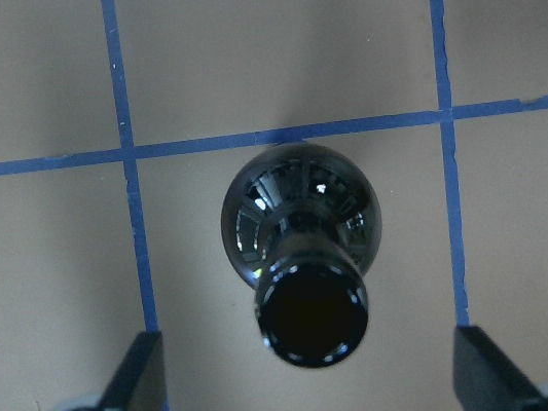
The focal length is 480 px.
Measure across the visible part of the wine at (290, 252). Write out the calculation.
Actual size ≈ 6.5 cm
Edge pixels: (223, 242), (370, 265)
Size in pixels = √((370 - 223)² + (265 - 242)²) = 149 px
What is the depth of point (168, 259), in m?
0.371
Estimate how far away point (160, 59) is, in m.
0.357
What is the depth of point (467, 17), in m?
0.345
